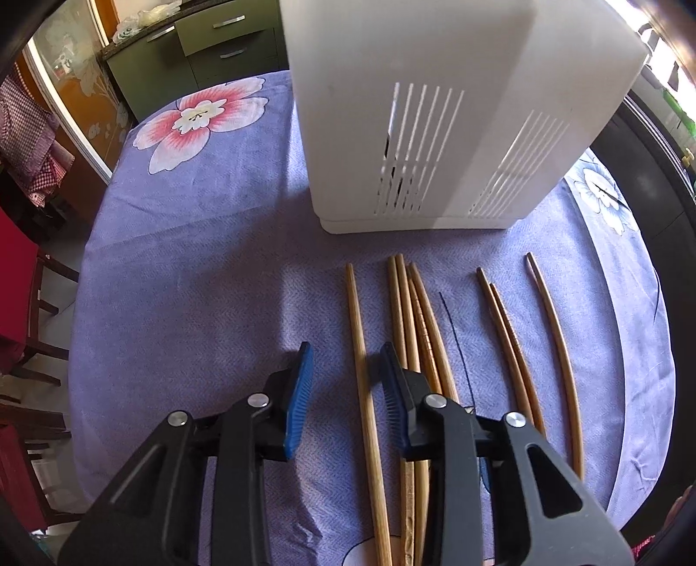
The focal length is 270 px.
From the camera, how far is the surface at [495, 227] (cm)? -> 15.2 cm
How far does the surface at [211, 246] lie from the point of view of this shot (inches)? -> 5.9 in
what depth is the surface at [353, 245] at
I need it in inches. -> 5.9 in
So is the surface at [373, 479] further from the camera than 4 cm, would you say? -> yep
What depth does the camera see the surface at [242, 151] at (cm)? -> 18.0 cm
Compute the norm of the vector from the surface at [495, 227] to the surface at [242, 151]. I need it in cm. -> 19.2 cm
